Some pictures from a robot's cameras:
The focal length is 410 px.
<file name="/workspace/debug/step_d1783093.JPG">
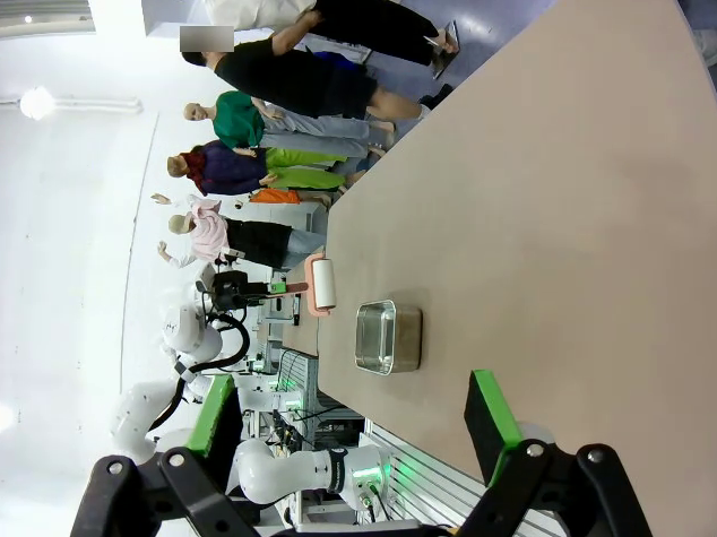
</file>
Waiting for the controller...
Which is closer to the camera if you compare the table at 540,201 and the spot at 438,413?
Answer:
The table at 540,201.
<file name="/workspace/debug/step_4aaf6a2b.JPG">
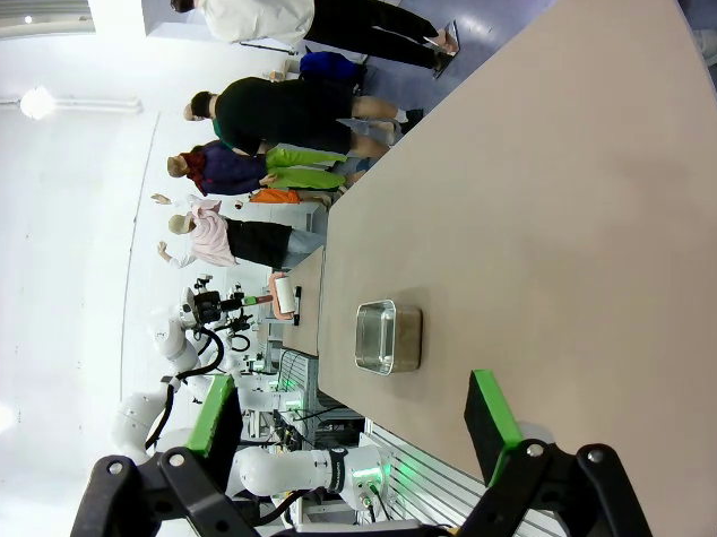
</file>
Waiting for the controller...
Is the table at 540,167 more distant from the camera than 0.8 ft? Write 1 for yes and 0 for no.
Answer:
1
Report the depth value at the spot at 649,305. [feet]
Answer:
Approx. 1.0 ft.
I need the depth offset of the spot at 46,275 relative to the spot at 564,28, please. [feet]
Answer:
Approx. 11.4 ft.
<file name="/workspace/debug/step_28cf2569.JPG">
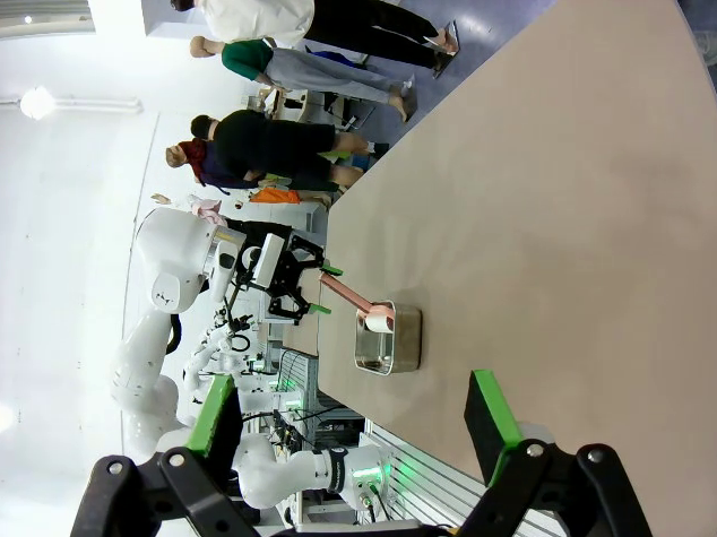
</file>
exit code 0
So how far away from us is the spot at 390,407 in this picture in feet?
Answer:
Approx. 2.5 ft.
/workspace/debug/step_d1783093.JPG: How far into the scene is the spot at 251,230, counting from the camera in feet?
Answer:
Approx. 11.2 ft.
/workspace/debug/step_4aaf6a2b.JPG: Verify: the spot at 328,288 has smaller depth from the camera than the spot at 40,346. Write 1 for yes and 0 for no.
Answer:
1
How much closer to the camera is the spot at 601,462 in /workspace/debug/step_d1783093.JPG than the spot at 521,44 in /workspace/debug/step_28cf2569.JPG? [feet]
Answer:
1.3 ft.
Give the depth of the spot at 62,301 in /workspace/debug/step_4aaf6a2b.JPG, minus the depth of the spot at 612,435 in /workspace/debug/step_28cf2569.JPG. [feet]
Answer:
11.9 ft.
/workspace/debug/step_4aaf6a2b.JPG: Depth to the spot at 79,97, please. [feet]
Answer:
Approx. 13.3 ft.
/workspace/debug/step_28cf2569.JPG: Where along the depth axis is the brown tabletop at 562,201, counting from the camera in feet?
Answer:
Approx. 1.3 ft.
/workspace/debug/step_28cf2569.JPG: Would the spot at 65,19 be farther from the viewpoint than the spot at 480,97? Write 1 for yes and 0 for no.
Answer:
1
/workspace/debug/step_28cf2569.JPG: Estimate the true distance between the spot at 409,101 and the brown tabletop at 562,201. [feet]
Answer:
Approx. 9.2 ft.
